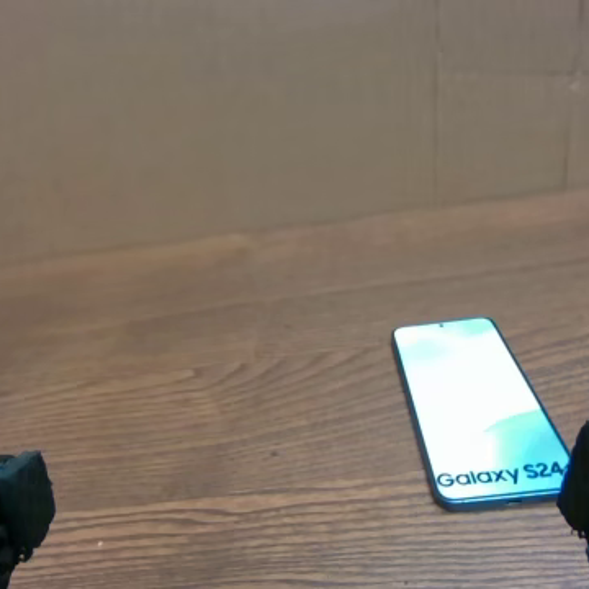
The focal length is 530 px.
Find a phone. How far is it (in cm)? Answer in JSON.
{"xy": [494, 452], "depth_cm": 28.8}
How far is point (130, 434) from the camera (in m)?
0.35
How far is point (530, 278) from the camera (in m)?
0.45
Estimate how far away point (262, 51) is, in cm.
52.7
